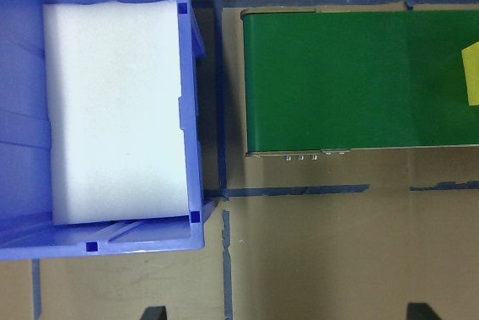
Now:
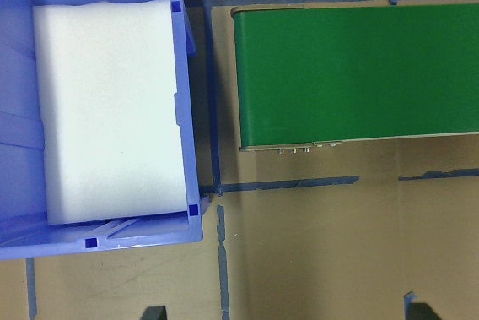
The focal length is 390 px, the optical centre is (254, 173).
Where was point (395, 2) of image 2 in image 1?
[412, 7]
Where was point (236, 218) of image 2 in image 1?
[241, 223]
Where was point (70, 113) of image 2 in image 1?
[77, 114]
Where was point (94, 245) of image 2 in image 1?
[95, 249]
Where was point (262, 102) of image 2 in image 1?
[270, 107]
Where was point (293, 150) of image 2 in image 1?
[300, 157]
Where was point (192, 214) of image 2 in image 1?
[194, 221]
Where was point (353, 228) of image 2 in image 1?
[362, 238]
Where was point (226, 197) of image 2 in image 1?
[232, 202]
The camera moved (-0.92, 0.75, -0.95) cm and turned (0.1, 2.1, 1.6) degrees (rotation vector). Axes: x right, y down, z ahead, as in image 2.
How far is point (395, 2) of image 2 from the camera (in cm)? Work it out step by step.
In image 1: (412, 7)
Lens distortion: small
Without the rotation = (412, 7) rotated by (-0.1, -2.1, -1.6) degrees = (391, 6)
Disparity in x = 391 - 395 = -4 px, too small to triangulate
Depth by eye ~ 50.5 cm
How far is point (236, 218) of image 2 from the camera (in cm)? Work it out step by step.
In image 1: (241, 223)
Lens distortion: small
Without the rotation = (241, 223) rotated by (-0.1, -2.1, -1.6) degrees = (228, 224)
Disparity in x = 228 - 236 = -8 px, too small to triangulate
Depth by eye ~ 49.6 cm
